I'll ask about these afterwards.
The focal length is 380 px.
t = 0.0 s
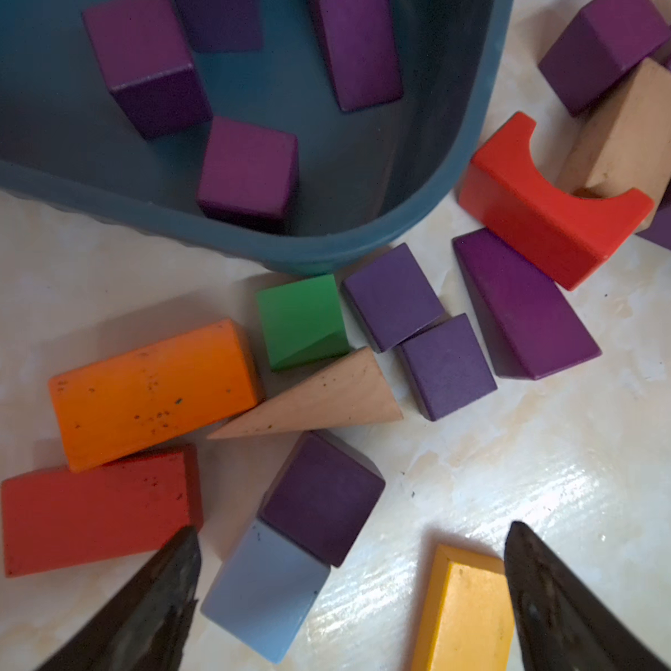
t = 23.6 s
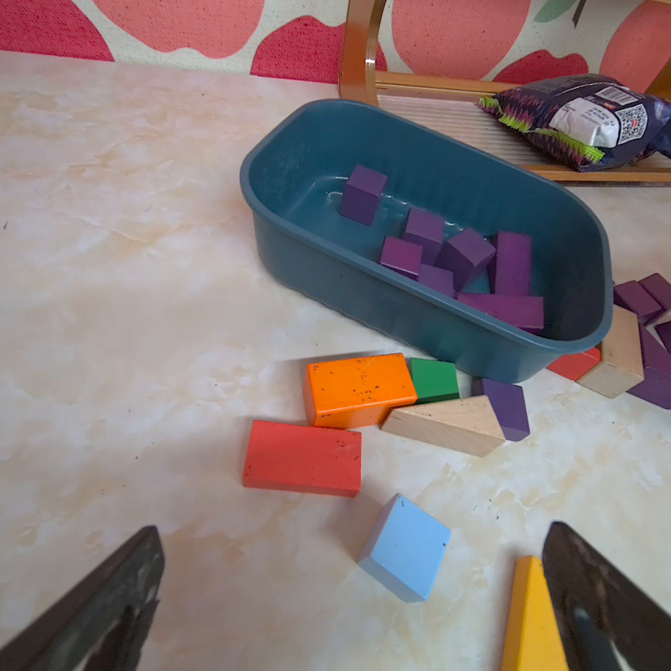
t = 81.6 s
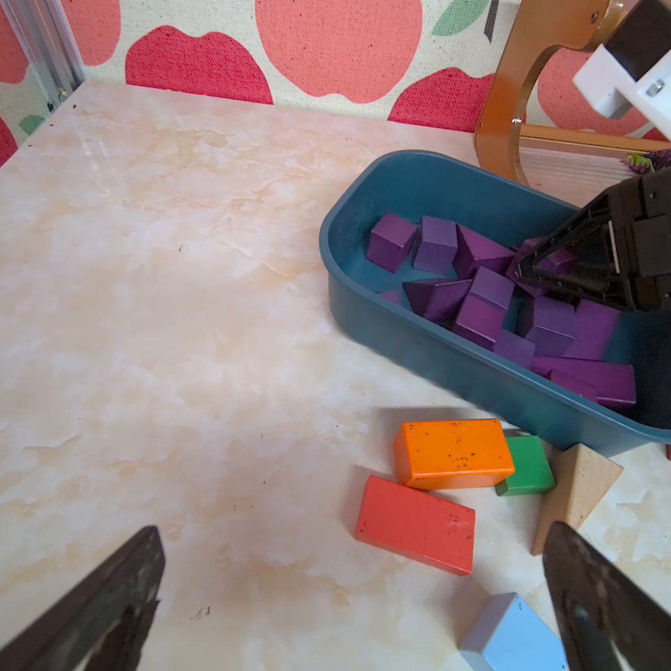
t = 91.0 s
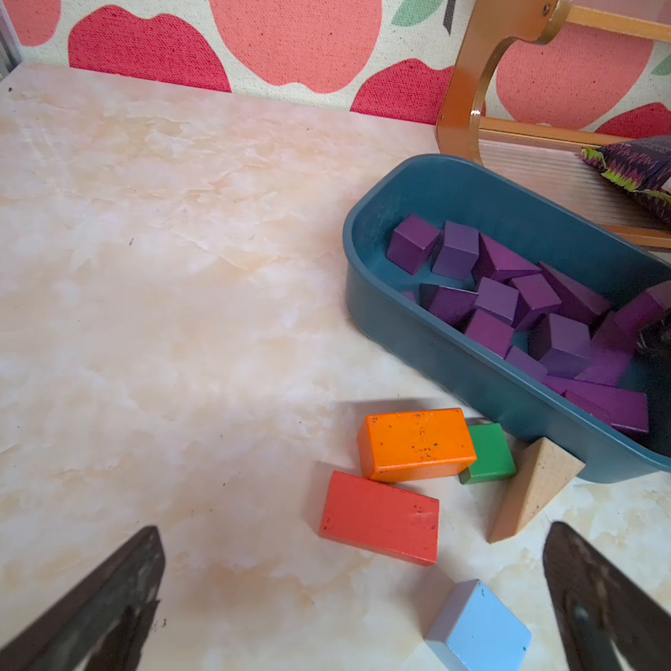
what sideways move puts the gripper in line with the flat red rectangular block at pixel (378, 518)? 1.5 centimetres to the right
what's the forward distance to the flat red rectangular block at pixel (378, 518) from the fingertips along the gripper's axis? 6.9 centimetres
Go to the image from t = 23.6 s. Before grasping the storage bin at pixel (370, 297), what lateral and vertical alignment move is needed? 1.3 centimetres to the right, then 0.1 centimetres up
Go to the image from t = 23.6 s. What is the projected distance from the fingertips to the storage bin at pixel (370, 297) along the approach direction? 15.0 centimetres
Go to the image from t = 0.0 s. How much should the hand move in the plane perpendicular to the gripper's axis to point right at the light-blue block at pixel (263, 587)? 2.6 centimetres to the left, then 3.1 centimetres down
